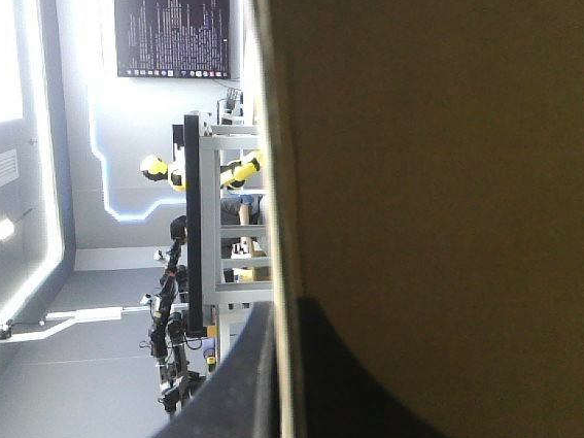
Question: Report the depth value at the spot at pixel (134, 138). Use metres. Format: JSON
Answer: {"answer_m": 4.024}

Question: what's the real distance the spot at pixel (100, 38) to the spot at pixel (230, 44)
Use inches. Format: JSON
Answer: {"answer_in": 37.4}

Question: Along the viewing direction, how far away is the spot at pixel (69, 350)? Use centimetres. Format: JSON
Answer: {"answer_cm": 346.1}

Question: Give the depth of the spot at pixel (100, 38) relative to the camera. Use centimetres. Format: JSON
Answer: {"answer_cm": 371.2}

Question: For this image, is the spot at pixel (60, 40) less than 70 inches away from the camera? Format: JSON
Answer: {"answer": false}

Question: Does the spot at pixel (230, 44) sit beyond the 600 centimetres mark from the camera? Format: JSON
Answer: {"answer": false}

